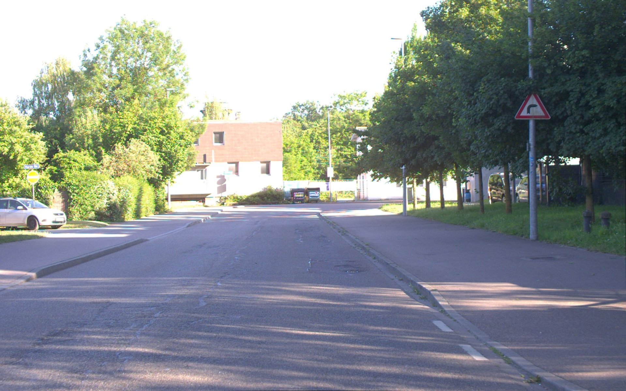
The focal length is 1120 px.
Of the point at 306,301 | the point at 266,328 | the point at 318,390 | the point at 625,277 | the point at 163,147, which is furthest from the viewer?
the point at 163,147

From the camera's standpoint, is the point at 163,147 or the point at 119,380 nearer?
the point at 119,380

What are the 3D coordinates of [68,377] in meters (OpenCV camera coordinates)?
(-1.85, 1.41, 8.54)

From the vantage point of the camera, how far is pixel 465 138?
120 ft

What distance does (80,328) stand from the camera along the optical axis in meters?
11.5

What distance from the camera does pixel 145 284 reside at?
54.1ft

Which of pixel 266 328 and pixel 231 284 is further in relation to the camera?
pixel 231 284

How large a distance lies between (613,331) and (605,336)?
0.53m

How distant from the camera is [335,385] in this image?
8.16 metres

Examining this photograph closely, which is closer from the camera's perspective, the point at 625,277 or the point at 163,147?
the point at 625,277

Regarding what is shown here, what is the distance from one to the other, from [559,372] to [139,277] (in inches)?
404

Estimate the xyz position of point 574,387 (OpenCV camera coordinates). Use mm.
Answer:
(1848, 1362, 7824)

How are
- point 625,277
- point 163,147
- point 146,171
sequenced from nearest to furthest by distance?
point 625,277 → point 146,171 → point 163,147

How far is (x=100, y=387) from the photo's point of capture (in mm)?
7999

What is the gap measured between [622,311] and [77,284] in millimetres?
8368

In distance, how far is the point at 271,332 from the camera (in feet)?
35.9

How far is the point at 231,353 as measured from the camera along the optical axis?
9564mm

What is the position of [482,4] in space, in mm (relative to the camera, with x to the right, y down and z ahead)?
(5543, -6034, 36212)

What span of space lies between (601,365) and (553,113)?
18.3 meters

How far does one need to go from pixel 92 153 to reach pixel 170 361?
189ft

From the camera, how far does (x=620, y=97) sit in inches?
976

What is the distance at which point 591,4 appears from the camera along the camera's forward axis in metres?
25.4

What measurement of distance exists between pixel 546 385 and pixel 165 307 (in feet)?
19.7
